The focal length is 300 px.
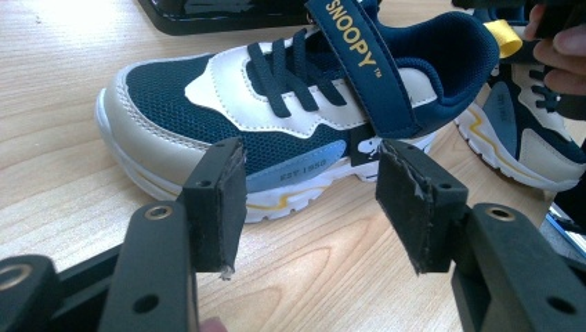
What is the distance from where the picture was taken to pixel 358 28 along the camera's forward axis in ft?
0.460

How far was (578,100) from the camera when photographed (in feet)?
0.720

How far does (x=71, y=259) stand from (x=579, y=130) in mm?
613

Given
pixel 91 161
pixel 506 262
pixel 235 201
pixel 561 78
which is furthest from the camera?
pixel 561 78

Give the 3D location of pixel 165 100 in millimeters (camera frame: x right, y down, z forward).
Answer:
(-56, -29, 130)

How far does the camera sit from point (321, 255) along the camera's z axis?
174 mm

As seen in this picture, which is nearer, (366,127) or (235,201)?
(235,201)

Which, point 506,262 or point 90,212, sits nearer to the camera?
point 506,262

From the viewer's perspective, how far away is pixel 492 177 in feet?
0.936

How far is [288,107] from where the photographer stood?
141mm

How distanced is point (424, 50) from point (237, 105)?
122 mm

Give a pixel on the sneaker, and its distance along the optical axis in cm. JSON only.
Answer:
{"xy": [277, 125], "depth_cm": 13.8}

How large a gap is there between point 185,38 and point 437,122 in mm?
184

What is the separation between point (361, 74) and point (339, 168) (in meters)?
0.051

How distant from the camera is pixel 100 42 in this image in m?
0.191

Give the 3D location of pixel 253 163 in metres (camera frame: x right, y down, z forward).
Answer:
(-0.017, -0.001, 0.132)

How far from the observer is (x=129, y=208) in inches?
5.77

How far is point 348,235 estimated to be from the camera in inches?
7.39
